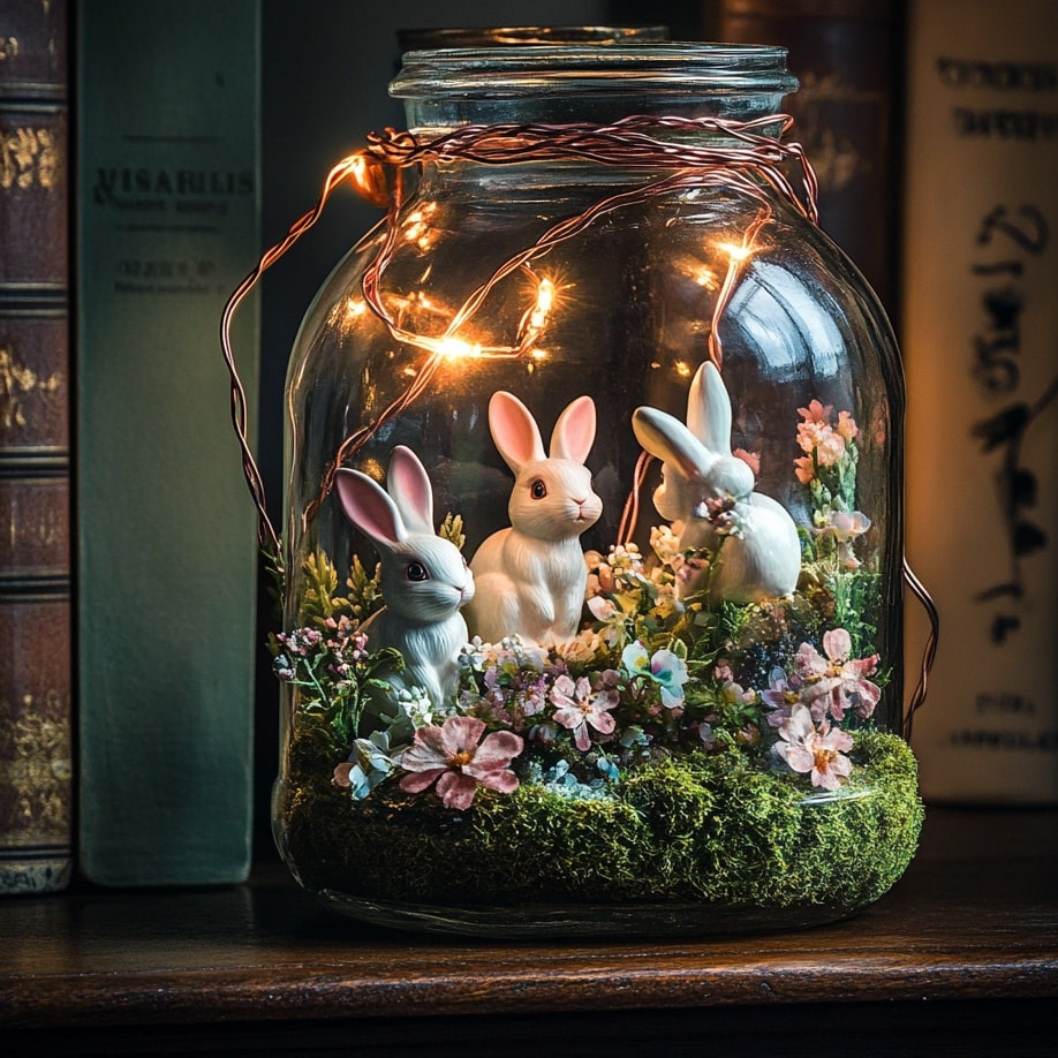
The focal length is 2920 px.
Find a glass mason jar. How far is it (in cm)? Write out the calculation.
Position in the image: (591, 516)
Edges: (591, 48), (598, 927)
Size in the image = sqrt((598 - 591)^2 + (927 - 48)^2) = 879 px
Real size: about 19.1 cm
Distance from the camera = focal length * real size / size in the image = 2920 * 19.1 / 879 = 63.4 cm
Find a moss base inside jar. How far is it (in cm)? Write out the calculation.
Position in the image: (609, 849)
Edges: (288, 854), (916, 840)
Size in the image = sqrt((916 - 288)^2 + (854 - 840)^2) = 628 px
Real size: about 13.2 cm
Distance from the camera = focal length * real size / size in the image = 2920 * 13.2 / 628 = 61.4 cm
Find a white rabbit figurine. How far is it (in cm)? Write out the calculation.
Position in the image: (412, 573)
Edges: (393, 451), (450, 703)
Size in the image = sqrt((450 - 393)^2 + (703 - 451)^2) = 258 px
Real size: about 5.5 cm
Distance from the camera = focal length * real size / size in the image = 2920 * 5.5 / 258 = 62.2 cm
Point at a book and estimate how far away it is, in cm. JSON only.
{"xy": [166, 388], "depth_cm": 67.4}
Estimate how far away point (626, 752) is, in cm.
61.5
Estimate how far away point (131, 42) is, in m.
0.67
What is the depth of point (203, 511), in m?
0.68
